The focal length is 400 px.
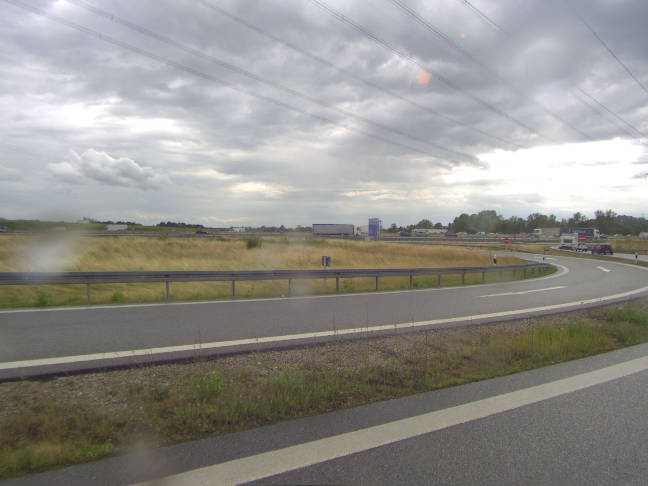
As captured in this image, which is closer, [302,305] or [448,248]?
[302,305]

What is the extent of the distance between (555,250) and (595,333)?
176ft

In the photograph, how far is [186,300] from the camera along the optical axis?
1063 centimetres

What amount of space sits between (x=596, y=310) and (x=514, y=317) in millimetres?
2756

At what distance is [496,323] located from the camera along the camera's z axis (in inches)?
309

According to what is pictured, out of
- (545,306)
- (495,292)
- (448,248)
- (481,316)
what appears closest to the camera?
(481,316)

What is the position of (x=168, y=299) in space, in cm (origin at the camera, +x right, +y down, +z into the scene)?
(-409, 141, 1032)

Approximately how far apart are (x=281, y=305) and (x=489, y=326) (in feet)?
15.1

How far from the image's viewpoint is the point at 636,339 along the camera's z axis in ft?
23.9

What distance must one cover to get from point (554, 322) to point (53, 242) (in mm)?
31865

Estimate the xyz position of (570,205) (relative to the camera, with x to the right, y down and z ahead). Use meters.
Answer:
(32.25, -4.67, 53.38)

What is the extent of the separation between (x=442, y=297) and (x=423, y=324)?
4452mm

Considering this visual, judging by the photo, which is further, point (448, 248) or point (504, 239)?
point (504, 239)

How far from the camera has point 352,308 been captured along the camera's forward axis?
9449 mm

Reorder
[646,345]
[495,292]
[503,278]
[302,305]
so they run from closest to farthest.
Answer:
1. [646,345]
2. [302,305]
3. [495,292]
4. [503,278]

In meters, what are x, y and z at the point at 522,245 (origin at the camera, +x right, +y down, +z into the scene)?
(25.76, 0.31, 52.77)

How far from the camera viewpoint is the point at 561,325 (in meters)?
7.55

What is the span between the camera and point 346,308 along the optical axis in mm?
9307

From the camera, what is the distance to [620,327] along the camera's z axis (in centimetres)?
779

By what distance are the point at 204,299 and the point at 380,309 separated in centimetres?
477

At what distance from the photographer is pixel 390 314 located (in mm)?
8053

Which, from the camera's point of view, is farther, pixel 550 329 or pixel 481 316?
pixel 481 316

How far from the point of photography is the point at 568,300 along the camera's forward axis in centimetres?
1122
